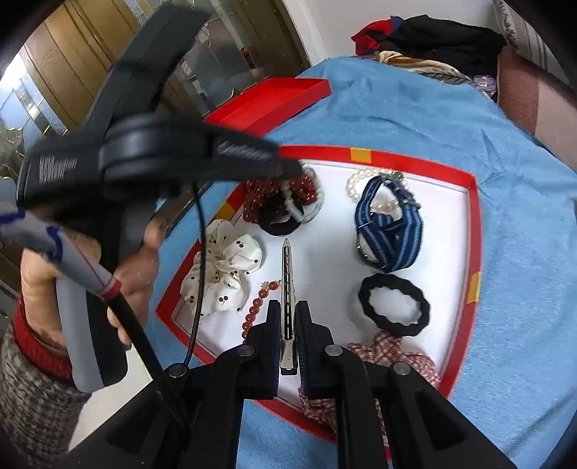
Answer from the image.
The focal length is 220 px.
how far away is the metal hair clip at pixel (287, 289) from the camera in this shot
12.6 cm from the camera.
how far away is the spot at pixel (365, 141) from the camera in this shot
26.8 cm from the camera.
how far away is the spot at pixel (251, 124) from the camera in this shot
34.0 cm from the camera.
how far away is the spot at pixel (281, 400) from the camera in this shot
14.2 cm from the camera.
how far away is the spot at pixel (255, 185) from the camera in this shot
23.6 cm from the camera.
